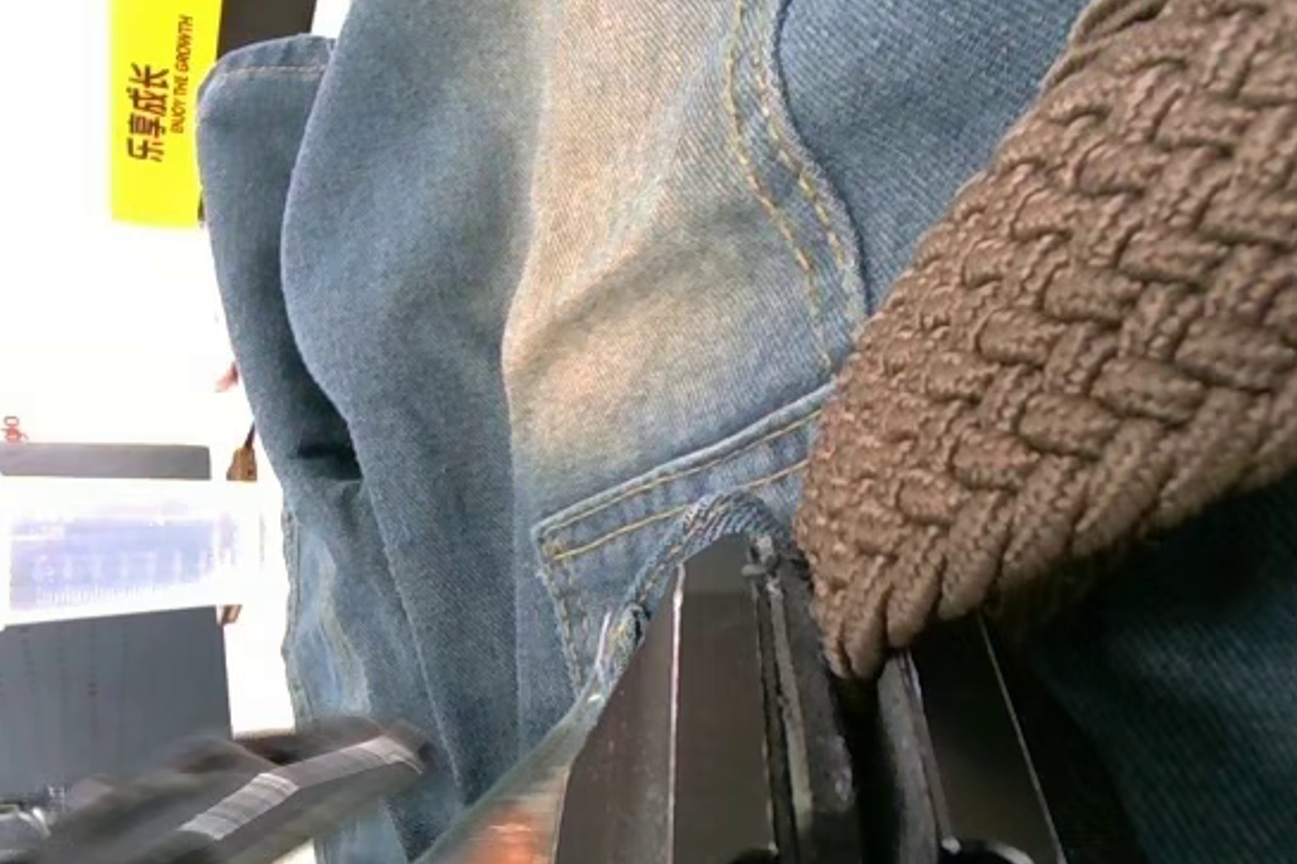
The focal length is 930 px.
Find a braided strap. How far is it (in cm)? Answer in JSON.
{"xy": [1114, 341], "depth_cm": 6.0}
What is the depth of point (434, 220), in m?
0.189
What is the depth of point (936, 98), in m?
0.097
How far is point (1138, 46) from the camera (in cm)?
6.3
